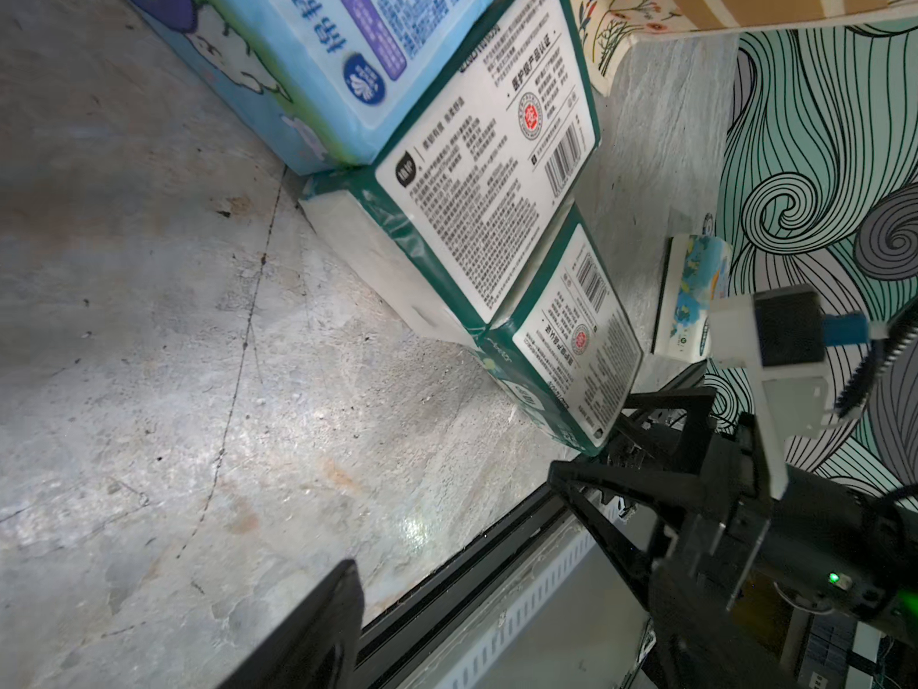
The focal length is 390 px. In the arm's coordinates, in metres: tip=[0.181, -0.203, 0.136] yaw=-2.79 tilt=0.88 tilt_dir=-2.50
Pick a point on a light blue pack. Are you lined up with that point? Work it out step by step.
Light blue pack: at (322, 67)
Going straight down, the gripper lands at: (291, 420)
Gap right in the picture ≈ 0.001 m
Gap up in the picture ≈ 0.118 m
Picture right, in the arm's axes = (cos(yaw), sin(yaw)) = (cos(-2.79), sin(-2.79)) = (-0.939, -0.344)
Picture up, in the arm's axes = (-sin(yaw), cos(yaw)) = (0.344, -0.939)
Move = gap right * picture right + gap up * picture up = 0.001 * (-0.939, -0.344) + 0.118 * (0.344, -0.939) = (0.040, -0.111) m
New position = tip + move = (0.181, -0.203) + (0.040, -0.111) = (0.221, -0.314) m
Distance to move = sqrt(0.040^2 + (-0.111)^2) = 0.118 m
Lined up (within 0.02 m)? 0.118 >= 0.02, so no
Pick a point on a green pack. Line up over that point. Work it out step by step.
Green pack: at (434, 222)
Going straight down, the gripper lands at: (291, 420)
Gap right in the picture ≈ 0.039 m
Gap up in the picture ≈ 0.080 m
Picture right, in the arm's axes = (cos(yaw), sin(yaw)) = (cos(-2.79), sin(-2.79)) = (-0.939, -0.344)
Picture up, in the arm's axes = (-sin(yaw), cos(yaw)) = (0.344, -0.939)
Move = gap right * picture right + gap up * picture up = 0.039 * (-0.939, -0.344) + 0.080 * (0.344, -0.939) = (-0.009, -0.089) m
New position = tip + move = (0.181, -0.203) + (-0.009, -0.089) = (0.172, -0.292) m
Distance to move = sqrt((-0.009)^2 + (-0.089)^2) = 0.089 m
Lined up before moving (within 0.02 m)? 0.089 >= 0.02, so no
